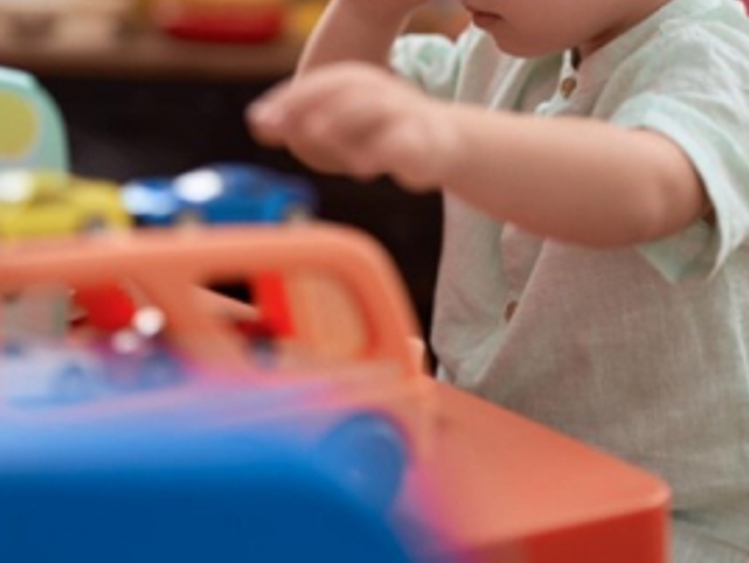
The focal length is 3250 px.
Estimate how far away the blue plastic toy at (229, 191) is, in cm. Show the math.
Edge pixels: (122, 197), (313, 194)
True size: about 8.9 cm
Size in the image = sqrt((313 - 122)^2 + (197 - 194)^2) = 191 px
Depth = focal length * true size / size in the image = 3250 * 8.9 / 191 = 151.4 cm
